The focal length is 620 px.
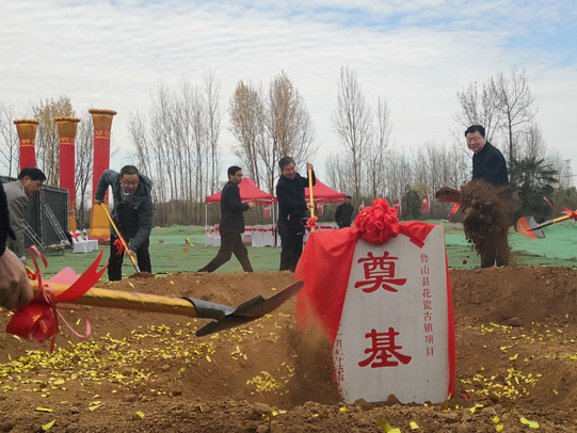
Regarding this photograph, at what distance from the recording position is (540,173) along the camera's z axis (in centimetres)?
1531

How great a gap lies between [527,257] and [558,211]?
647cm

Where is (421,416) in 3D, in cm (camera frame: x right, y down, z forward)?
(54, 81, 252)

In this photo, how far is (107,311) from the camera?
18.3ft

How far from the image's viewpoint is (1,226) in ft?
3.87

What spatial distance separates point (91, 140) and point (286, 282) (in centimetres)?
2826

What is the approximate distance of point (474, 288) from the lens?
6090mm

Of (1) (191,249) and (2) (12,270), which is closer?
(2) (12,270)

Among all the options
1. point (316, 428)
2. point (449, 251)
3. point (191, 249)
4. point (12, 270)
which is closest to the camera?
point (12, 270)

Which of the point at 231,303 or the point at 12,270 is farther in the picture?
the point at 231,303

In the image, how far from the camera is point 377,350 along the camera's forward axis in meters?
3.62

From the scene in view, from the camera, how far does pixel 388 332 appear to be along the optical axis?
11.9 feet

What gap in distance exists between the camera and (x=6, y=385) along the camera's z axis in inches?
134

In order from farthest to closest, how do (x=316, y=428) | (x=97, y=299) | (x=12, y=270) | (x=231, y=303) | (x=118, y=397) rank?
(x=231, y=303) → (x=118, y=397) → (x=316, y=428) → (x=97, y=299) → (x=12, y=270)

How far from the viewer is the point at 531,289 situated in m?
5.92

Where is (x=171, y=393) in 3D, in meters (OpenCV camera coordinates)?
(-0.67, 1.01, 3.57)

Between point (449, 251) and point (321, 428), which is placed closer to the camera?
point (321, 428)

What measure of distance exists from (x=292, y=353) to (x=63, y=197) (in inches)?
671

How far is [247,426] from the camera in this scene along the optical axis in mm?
2420

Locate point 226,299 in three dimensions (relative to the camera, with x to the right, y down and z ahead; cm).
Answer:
(-63, 84, 635)

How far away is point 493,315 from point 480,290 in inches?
14.7

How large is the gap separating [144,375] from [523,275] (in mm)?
3868

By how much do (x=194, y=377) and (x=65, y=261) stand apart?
9.32m
